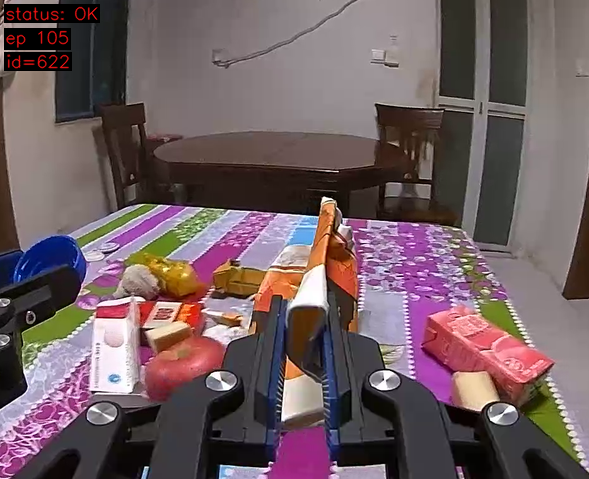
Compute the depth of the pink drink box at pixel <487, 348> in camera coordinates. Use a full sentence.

The range from the camera to the pink drink box at pixel <487, 348> is 31.8 centimeters.

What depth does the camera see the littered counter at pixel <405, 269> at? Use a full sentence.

The distance between the lens and the littered counter at pixel <405, 269> is 57.9 centimeters.

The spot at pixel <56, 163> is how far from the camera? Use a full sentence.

In this image, the depth of the spot at pixel <56, 163> is roughly 162.3 centimeters.

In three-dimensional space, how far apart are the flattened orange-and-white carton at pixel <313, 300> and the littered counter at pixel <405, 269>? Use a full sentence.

Taking depth into account, the flattened orange-and-white carton at pixel <313, 300> and the littered counter at pixel <405, 269> are 49.7 centimeters apart.

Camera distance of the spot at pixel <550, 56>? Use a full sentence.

From where the picture was taken, the spot at pixel <550, 56> is about 190.6 centimeters away.

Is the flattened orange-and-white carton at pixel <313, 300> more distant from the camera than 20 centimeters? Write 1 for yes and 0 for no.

0

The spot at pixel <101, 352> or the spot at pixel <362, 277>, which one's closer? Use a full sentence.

The nearer to the camera, of the spot at pixel <362, 277> and the spot at pixel <101, 352>, is the spot at pixel <101, 352>.

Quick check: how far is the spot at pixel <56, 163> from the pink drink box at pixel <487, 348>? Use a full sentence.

In the real scene, the spot at pixel <56, 163> and the pink drink box at pixel <487, 348> are separated by 192.8 centimeters, point to point.

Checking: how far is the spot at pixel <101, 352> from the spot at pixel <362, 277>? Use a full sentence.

The 3D distance between the spot at pixel <101, 352> and the spot at pixel <362, 277> comes to 36.2 centimeters.

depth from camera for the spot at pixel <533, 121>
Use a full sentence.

Relative to the camera, the spot at pixel <533, 121> sits at a depth of 207.9 centimeters.

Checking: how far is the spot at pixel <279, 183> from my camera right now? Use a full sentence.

The spot at pixel <279, 183> has a depth from the camera of 128.7 centimeters.

